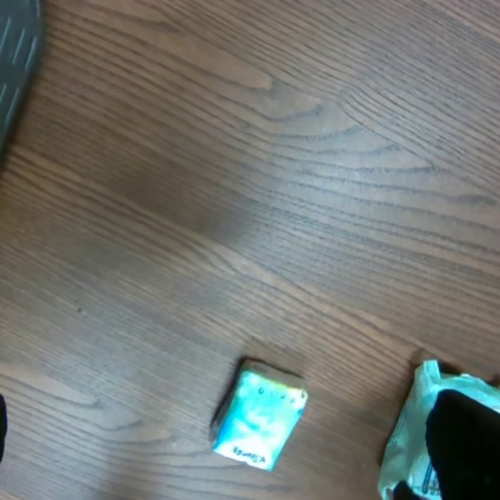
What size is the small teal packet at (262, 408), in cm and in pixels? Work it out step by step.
Real size ≈ 7.4 cm
Edges: (238, 458), (281, 371)
Size in pixels = √((281 − 238)² + (458 − 371)²) = 97 px
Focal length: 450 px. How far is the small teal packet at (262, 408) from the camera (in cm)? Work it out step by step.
Depth = focal length × real size ÷ size in pixels = 450 × 7.4 ÷ 97 = 34.3 cm
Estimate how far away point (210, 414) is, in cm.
37.0
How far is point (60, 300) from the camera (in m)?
0.35
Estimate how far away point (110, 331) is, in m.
0.35
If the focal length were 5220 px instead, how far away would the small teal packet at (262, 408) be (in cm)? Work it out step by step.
Depth = focal length × real size ÷ size in pixels = 5220 × 7.4 ÷ 97 = 398.2 cm
